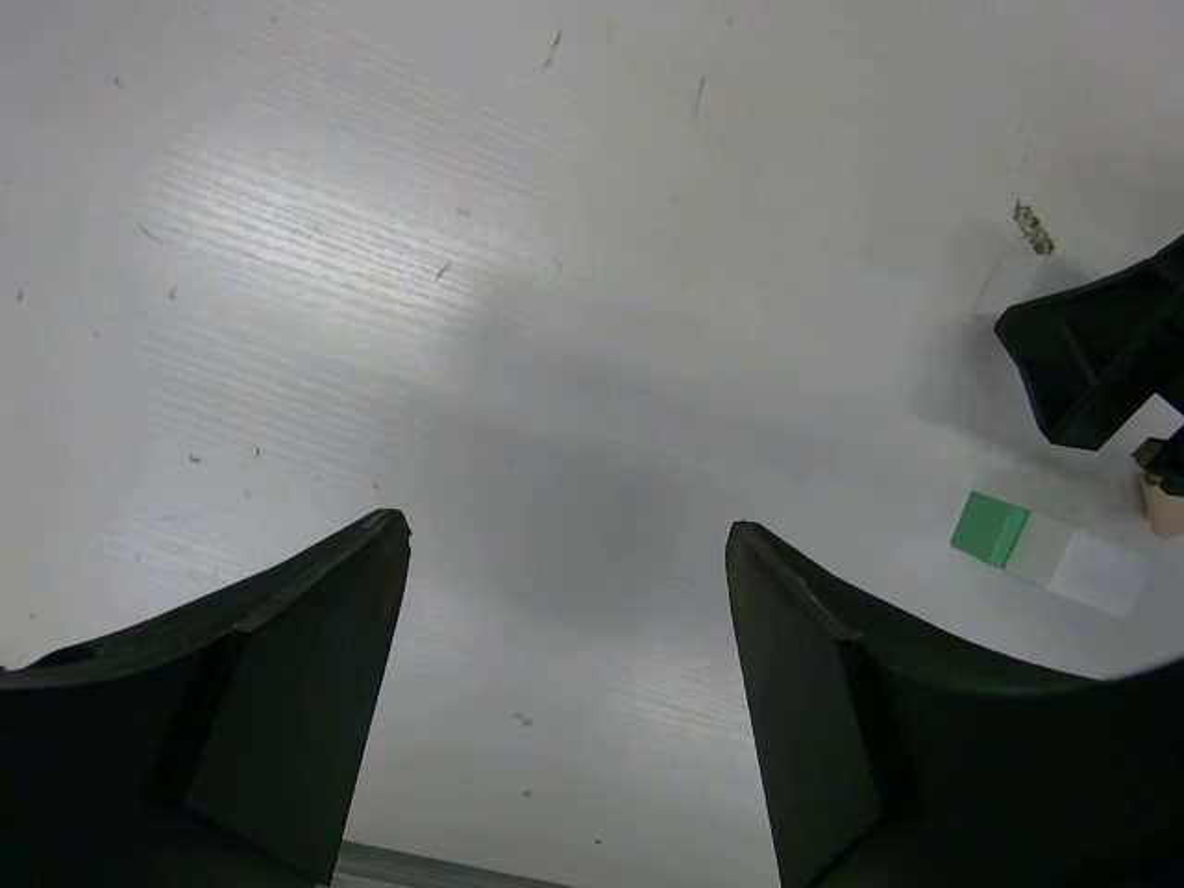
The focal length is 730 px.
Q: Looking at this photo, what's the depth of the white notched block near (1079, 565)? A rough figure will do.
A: Around 31cm.
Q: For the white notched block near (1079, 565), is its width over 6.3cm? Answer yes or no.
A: No.
